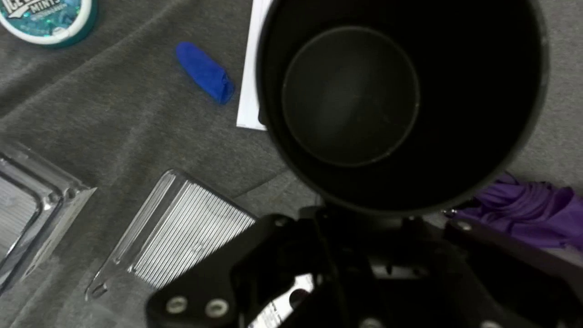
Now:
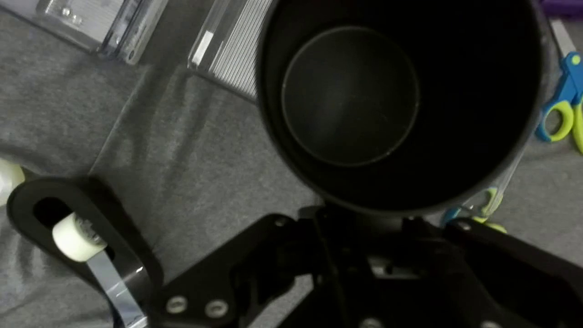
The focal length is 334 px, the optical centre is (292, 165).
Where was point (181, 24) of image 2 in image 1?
[102, 218]
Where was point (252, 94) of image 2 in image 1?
hidden
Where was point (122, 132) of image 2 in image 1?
out of view
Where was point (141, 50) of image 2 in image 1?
[51, 249]
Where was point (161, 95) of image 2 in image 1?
[70, 291]
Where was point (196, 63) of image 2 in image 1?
[114, 260]
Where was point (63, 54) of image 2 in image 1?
out of view
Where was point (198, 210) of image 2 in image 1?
out of view
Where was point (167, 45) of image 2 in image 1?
[84, 239]
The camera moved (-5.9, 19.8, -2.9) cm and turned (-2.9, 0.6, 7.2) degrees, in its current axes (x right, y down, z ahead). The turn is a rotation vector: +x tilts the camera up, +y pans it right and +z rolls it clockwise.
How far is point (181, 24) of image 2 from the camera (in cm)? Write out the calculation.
Match in image 1: (102, 218)
Lens distortion: small
With the camera's turn undone = (102, 218) rotated by (2.9, -0.6, -7.2) degrees = (106, 225)
Parallax in y = 225 − 24 = 201 px
Pixels from centre = 225 − 165 = 60 px
Depth = (focal length × move down − pixels from centre × move ahead) ÷ parallax = (334 × 19.8 − 60 × (-2.9)) ÷ 201 = (6613.2 − (-174)) ÷ 201 = 6787.2 ÷ 201 = 33.8 cm
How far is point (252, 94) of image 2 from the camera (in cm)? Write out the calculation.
Match in image 1: hidden, so can't triangulate
Estimated depth ≈ 35.2 cm
